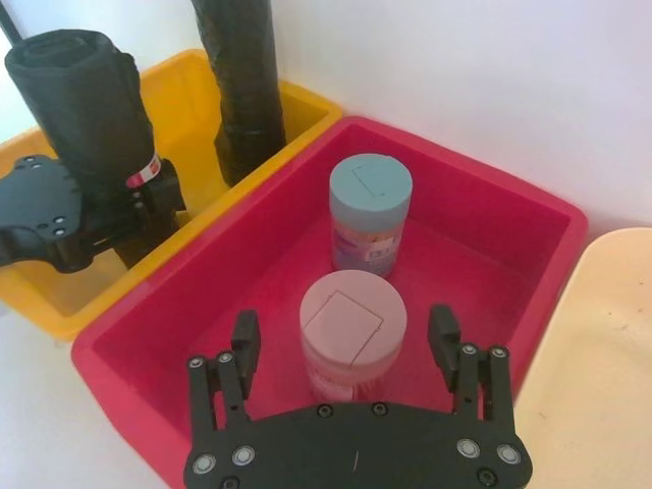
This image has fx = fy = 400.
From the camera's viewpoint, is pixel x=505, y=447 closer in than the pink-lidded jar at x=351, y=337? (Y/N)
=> Y
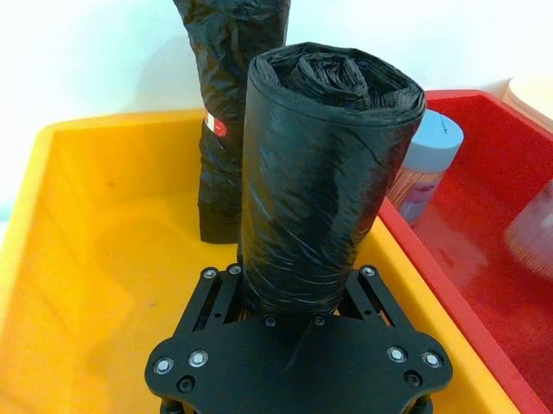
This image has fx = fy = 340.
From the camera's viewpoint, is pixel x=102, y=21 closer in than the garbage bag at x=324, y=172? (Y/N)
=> N
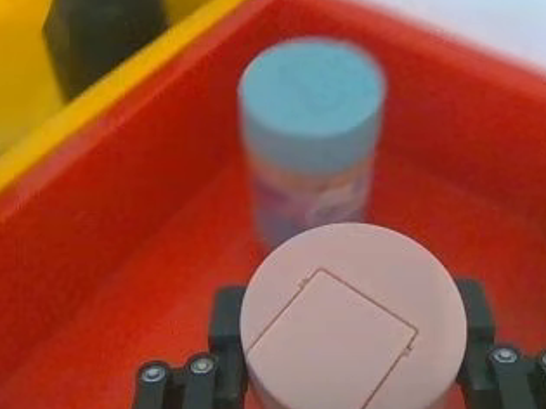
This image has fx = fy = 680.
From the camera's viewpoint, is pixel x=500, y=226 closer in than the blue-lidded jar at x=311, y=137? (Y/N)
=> N
